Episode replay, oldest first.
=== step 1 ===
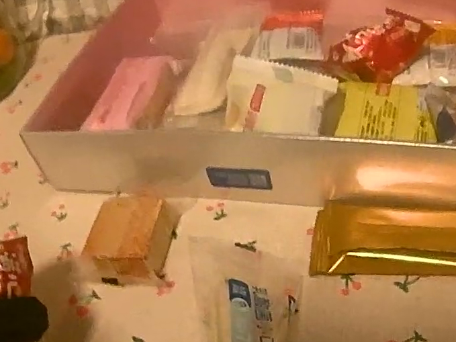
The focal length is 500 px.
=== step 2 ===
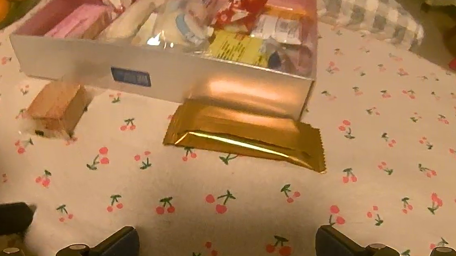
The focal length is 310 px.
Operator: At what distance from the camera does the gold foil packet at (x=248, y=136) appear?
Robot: Approximately 191 millimetres.
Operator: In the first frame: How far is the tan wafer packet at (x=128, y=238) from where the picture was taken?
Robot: Roughly 232 millimetres.
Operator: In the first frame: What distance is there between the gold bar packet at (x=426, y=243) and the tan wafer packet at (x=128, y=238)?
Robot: Looks like 135 millimetres.
